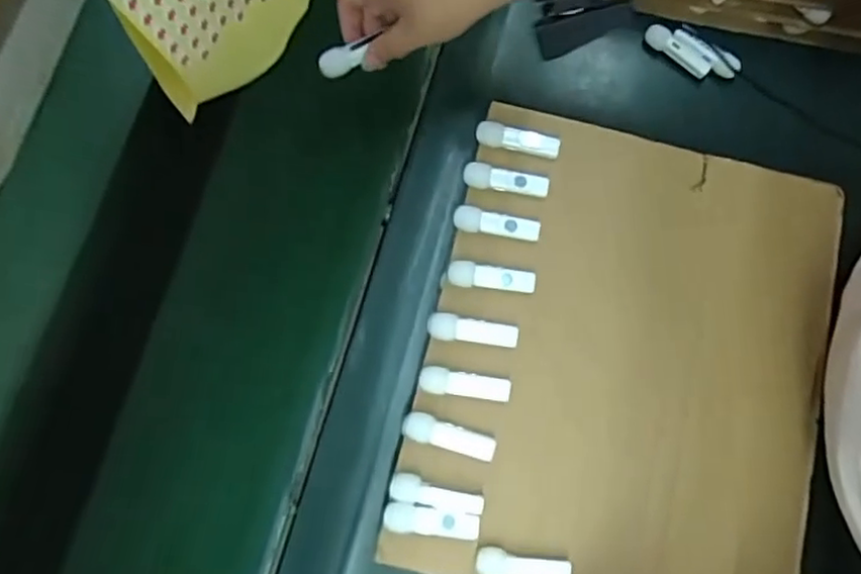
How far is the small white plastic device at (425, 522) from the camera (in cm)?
47.0
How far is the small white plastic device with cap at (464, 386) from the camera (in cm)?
49.4
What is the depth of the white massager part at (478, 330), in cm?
50.3
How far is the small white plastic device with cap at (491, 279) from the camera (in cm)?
51.3
